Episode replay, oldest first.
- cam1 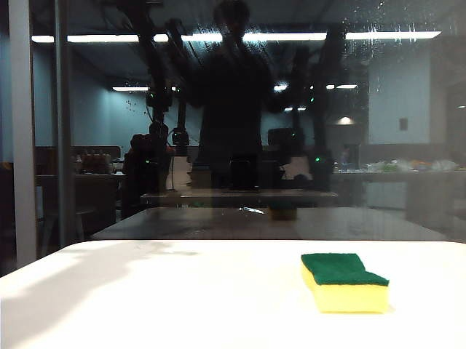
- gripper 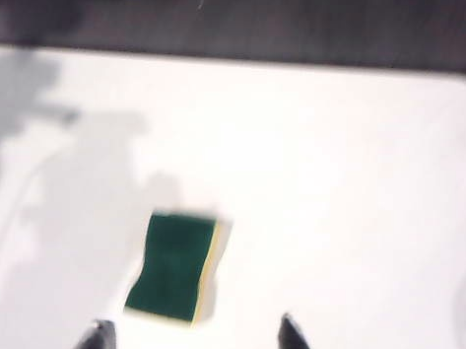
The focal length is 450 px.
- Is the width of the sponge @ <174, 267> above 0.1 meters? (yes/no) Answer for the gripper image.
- no
